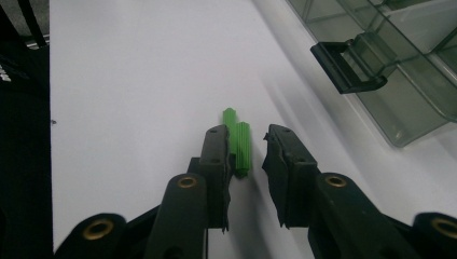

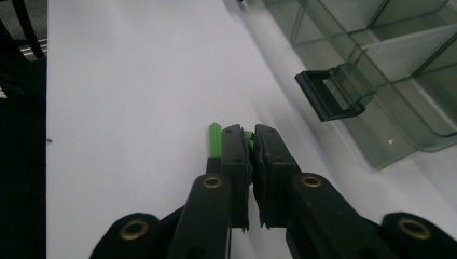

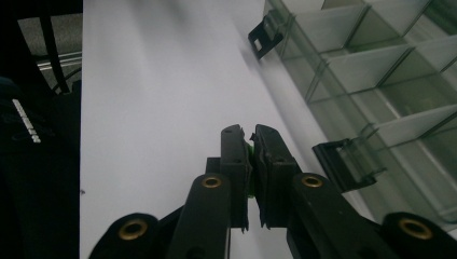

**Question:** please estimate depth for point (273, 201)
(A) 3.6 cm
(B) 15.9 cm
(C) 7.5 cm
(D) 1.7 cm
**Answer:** (C)

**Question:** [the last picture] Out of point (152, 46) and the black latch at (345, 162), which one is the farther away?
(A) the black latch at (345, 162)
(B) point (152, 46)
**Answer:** (B)

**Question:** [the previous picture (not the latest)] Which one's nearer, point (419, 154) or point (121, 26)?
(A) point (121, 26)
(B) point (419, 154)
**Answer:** (B)

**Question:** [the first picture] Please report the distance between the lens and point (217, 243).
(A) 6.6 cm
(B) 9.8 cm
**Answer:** (B)

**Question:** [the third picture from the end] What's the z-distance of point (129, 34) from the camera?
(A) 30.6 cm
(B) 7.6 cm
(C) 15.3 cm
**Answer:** (C)

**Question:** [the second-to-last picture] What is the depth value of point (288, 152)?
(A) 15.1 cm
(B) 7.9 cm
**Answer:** (B)

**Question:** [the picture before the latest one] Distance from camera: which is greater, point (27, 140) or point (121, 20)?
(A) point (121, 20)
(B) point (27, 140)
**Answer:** (A)

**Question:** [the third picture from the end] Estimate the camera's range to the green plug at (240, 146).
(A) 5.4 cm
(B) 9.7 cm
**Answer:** (B)

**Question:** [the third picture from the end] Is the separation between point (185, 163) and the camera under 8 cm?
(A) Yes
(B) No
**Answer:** (B)

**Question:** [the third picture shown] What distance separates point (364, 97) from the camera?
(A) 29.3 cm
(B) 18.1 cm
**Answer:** (B)

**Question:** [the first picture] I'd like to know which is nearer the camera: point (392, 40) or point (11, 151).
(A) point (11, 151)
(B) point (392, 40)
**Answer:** (B)

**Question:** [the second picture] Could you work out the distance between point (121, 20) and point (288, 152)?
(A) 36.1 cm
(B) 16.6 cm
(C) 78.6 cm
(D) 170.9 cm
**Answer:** (B)

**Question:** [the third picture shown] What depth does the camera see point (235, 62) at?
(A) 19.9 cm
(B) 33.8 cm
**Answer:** (A)

